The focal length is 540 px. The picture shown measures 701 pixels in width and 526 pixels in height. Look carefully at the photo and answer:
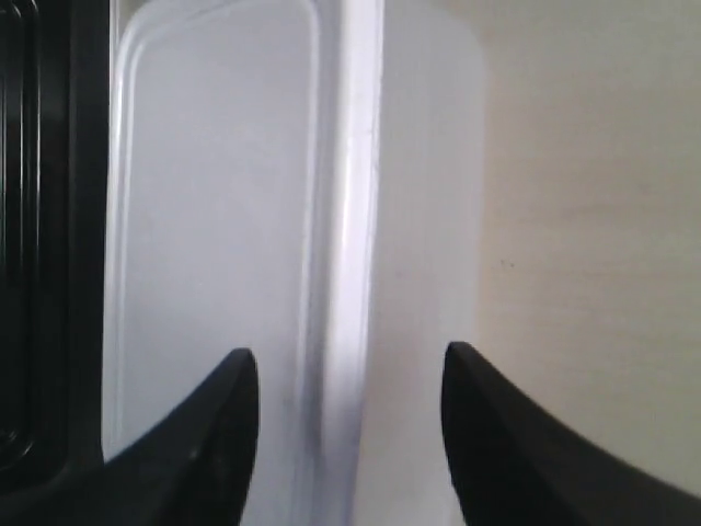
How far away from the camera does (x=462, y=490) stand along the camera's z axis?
0.346 feet

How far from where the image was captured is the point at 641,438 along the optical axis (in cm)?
12.7

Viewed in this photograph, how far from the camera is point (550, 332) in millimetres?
143

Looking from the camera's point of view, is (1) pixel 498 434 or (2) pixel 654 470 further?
(2) pixel 654 470

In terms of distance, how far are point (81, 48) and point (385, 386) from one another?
28.3cm

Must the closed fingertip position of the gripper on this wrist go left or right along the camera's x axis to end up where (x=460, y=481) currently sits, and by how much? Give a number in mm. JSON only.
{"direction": "right", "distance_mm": 22}

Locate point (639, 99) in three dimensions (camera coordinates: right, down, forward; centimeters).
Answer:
(6.9, -3.3, 12.9)

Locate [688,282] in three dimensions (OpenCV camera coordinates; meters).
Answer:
(0.075, 0.009, 0.121)

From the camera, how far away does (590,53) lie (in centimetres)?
13.7

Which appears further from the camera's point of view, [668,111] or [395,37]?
[395,37]

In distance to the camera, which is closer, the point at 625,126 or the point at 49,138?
the point at 625,126

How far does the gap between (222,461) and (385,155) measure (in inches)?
4.83

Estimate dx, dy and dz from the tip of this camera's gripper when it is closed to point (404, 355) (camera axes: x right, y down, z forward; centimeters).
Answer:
(1.9, 0.6, 5.9)

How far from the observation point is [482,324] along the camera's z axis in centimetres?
15.8

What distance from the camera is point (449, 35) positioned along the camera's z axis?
0.17 meters

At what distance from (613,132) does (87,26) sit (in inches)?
12.52

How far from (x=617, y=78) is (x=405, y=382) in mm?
109

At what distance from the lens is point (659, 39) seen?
12.6 centimetres

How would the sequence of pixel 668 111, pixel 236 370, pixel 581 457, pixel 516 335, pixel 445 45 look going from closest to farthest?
pixel 581 457, pixel 236 370, pixel 668 111, pixel 516 335, pixel 445 45

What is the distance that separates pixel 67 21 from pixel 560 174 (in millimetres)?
319

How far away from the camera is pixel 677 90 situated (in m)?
0.12

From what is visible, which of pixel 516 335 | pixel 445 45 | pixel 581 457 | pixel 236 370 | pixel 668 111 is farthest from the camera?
pixel 445 45

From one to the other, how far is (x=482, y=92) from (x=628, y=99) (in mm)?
41

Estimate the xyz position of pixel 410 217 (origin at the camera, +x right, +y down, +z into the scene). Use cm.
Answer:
(2.0, -0.8, 17.9)

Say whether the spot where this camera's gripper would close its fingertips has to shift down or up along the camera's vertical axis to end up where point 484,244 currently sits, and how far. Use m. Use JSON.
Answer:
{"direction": "up", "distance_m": 0.031}

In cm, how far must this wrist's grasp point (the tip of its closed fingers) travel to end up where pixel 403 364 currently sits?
6.3

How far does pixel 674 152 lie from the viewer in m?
0.12
